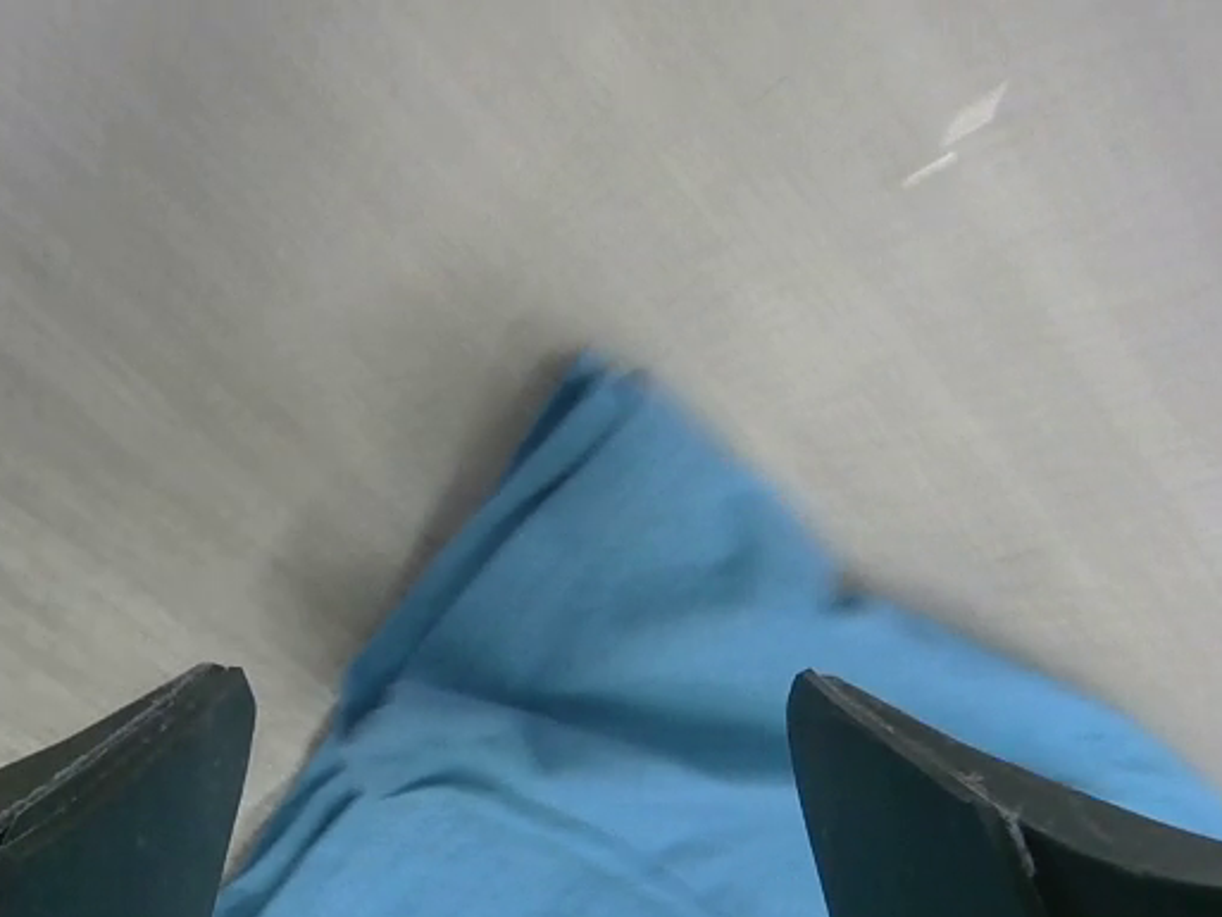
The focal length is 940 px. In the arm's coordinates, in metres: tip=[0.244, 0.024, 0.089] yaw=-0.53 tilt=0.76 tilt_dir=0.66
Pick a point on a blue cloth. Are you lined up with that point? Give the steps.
Blue cloth: pixel (525, 915)
Where the gripper would land if lowered straight down: (420, 603)
Offset right in the picture ~ 0.023 m
Offset up in the picture ~ -0.081 m
Picture right, in the arm's axes = (cos(yaw), sin(yaw)) = (cos(-0.53), sin(-0.53)) = (0.863, -0.506)
Picture up, in the arm's axes = (-sin(yaw), cos(yaw)) = (0.506, 0.863)
Move = offset right * picture right + offset up * picture up = 0.023 * (0.863, -0.506) + (-0.081) * (0.506, 0.863) = (-0.021, -0.082) m
Goal = tip + move = (0.244, 0.024) + (-0.021, -0.082) = (0.223, -0.058) m
Length of the move = sqrt((-0.021)**2 + (-0.082)**2) = 0.085 m
Lined up (within 0.02 m)? 0.085 >= 0.02, so no
